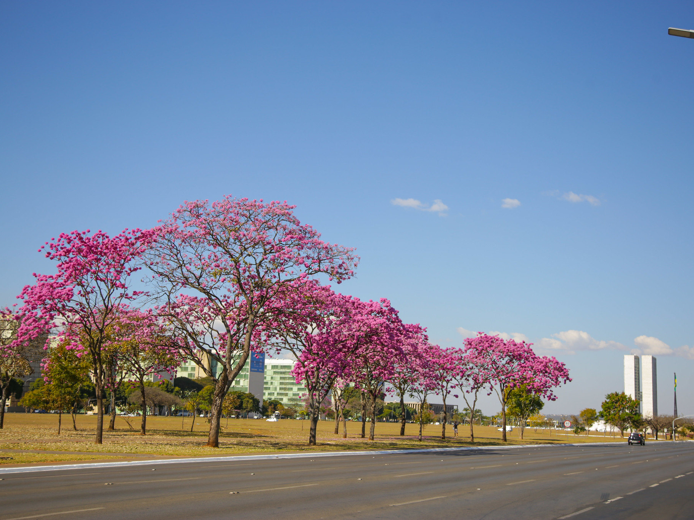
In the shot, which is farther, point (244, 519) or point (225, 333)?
point (225, 333)

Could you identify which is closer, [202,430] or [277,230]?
[277,230]

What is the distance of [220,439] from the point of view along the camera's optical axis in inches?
1597

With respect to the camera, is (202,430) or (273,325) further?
(202,430)

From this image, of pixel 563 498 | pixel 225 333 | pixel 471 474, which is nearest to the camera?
pixel 563 498

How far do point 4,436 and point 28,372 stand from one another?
12208mm

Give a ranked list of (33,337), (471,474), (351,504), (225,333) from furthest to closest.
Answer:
1. (225,333)
2. (33,337)
3. (471,474)
4. (351,504)

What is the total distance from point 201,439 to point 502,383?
28.8 metres

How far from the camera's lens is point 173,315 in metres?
31.7

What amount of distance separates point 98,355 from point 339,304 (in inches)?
549

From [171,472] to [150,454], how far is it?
727 centimetres

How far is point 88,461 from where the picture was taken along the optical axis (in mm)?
21395

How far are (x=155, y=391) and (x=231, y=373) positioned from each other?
3478 cm

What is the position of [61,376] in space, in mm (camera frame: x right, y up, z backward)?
(-19845, -8138, -40649)

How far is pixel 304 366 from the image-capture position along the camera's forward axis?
1436 inches

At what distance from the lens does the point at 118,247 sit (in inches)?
1180

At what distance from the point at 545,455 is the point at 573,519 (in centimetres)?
2853

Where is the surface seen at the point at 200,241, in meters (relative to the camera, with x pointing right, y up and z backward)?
(-7.87, 0.97, -31.23)

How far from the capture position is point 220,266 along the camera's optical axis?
31.6 metres

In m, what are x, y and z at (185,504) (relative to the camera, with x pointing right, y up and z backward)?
(-3.32, -5.03, -11.97)

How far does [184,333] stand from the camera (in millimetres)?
33207

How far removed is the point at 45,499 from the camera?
1214 centimetres

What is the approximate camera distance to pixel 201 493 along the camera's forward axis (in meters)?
13.7
